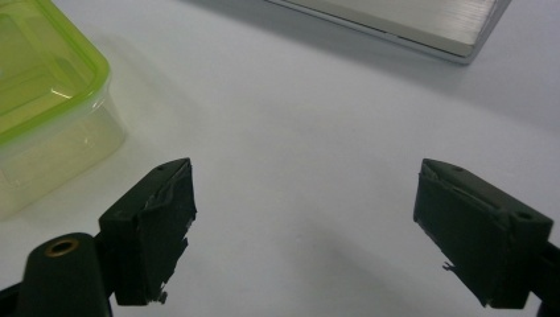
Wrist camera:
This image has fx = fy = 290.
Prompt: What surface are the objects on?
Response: A plain white surface

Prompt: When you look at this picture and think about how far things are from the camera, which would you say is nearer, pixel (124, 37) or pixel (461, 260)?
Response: Pixel (461, 260) is nearer.

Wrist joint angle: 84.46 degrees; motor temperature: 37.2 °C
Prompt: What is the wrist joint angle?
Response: 84.46 degrees

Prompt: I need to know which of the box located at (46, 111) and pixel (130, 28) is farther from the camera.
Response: Pixel (130, 28) is deeper.

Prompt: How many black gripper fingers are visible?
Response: Two fingers

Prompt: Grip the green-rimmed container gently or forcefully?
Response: Gently

